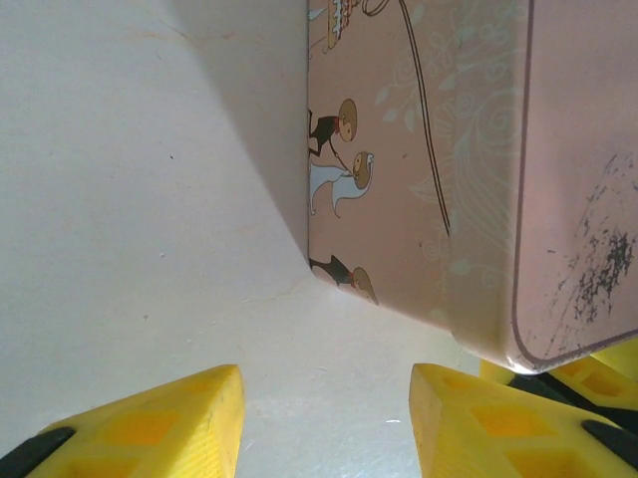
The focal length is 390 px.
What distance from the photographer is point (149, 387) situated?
12.6 centimetres

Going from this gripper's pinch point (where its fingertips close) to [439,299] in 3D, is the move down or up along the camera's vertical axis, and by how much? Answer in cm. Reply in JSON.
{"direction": "up", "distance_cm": 2.1}

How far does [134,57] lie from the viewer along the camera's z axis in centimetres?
11.3

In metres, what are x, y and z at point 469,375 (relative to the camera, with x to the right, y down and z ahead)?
(0.031, 0.029, 0.082)

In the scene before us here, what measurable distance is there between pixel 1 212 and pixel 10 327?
0.103 feet

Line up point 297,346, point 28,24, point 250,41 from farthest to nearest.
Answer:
point 297,346, point 250,41, point 28,24

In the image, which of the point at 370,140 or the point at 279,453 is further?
the point at 279,453

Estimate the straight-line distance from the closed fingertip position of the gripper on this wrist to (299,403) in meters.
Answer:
0.068

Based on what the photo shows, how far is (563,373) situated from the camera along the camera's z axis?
136mm

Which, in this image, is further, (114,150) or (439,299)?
(114,150)

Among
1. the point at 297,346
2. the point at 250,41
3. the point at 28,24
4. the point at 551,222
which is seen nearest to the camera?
the point at 551,222

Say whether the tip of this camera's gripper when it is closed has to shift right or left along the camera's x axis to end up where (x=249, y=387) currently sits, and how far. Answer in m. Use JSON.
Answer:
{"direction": "left", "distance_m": 0.027}

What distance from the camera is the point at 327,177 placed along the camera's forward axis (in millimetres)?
133

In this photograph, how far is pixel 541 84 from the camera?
2.87 inches

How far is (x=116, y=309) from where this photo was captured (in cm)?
11.9

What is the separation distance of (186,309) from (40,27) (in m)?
0.088

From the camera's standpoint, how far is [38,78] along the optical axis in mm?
103

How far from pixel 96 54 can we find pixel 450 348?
0.611 feet

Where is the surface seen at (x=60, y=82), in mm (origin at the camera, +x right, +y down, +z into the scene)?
(-71, -43, 105)

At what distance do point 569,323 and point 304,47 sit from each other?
0.119 m

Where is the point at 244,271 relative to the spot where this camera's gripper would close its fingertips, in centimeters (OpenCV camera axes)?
(-2.8, -2.3, 4.4)

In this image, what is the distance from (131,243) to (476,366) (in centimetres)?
17.6

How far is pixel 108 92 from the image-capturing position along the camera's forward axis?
0.365 ft

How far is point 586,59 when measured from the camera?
77mm

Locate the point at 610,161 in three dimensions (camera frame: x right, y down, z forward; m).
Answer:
(0.064, -0.017, 0.085)

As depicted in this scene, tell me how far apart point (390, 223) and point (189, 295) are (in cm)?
7.0

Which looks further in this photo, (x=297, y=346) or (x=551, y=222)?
(x=297, y=346)
